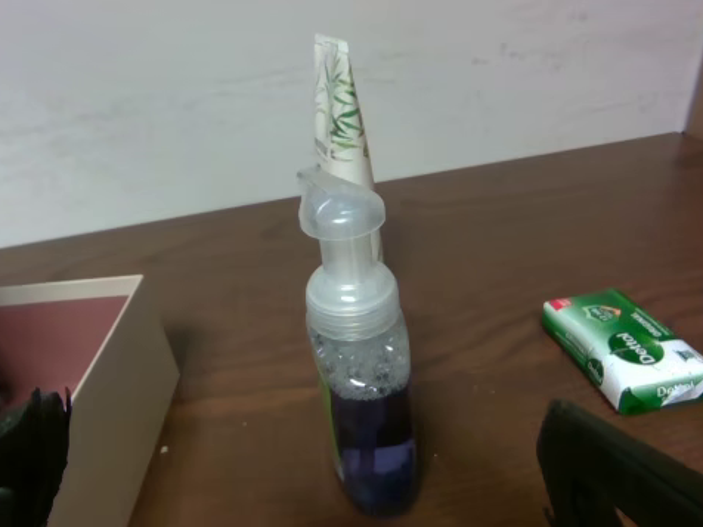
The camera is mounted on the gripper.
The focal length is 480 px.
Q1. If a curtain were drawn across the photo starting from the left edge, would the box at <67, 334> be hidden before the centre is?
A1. yes

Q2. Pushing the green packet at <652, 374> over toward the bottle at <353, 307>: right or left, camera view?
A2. left

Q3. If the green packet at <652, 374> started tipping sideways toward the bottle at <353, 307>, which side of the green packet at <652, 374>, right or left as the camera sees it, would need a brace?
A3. left

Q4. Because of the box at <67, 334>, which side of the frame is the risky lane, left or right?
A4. left

